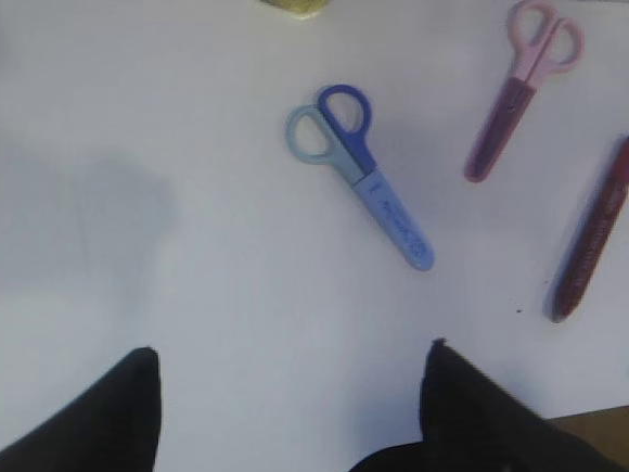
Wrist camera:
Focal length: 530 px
Input: Closer to the jaws, the pink scissors at pixel 536,64 or is it the blue scissors at pixel 348,152? Tell me briefly.
Output: Should be the blue scissors.
